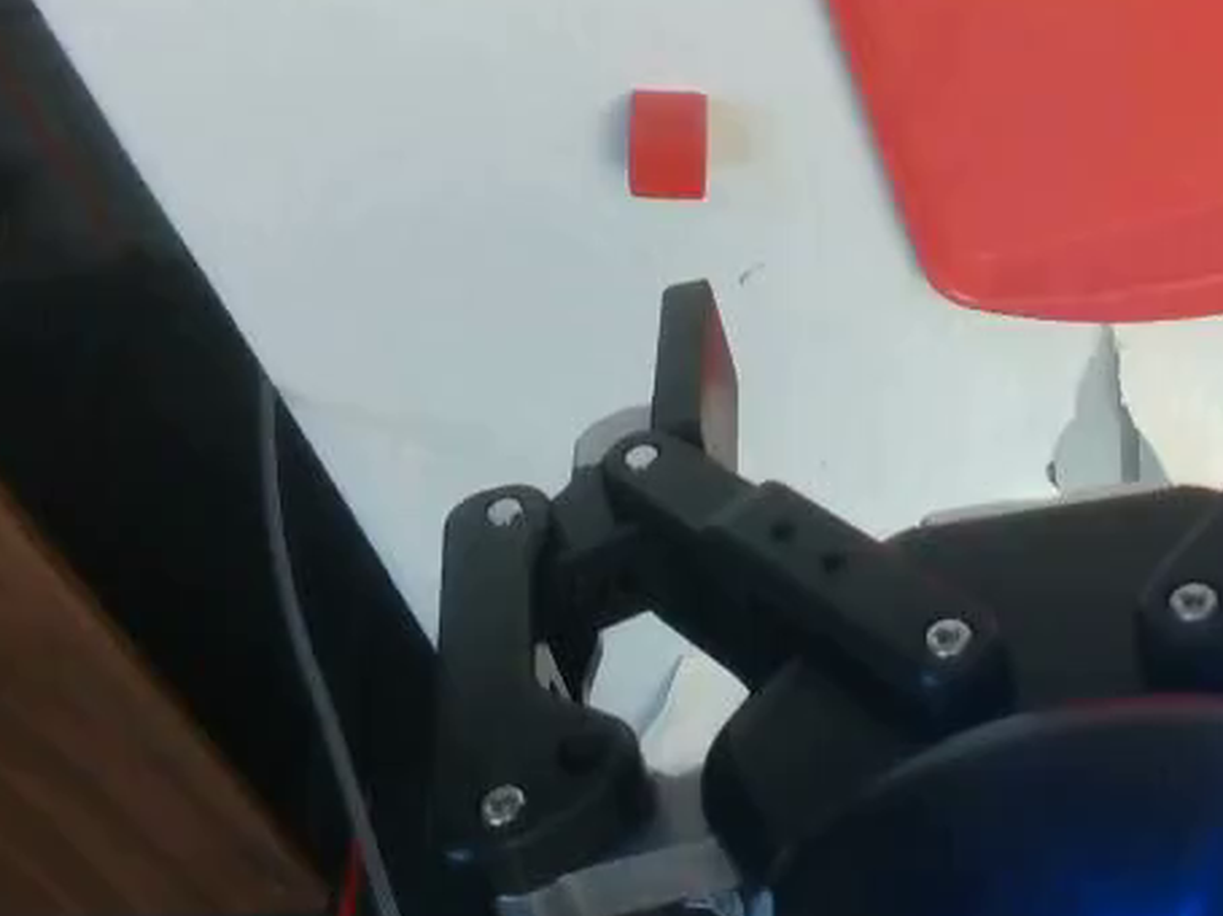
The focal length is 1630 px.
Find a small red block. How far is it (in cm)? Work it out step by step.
Position in the image: (666, 144)
Endpoints: (666, 90), (666, 198)
Apparent size = 198 − 90 = 108 px
Actual size ≈ 4.0 cm
Depth = focal length × actual size ÷ apparent size = 1630 × 4.0 ÷ 108 = 60.4 cm
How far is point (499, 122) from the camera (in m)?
0.630
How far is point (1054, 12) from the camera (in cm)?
58.7
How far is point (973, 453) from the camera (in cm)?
77.3
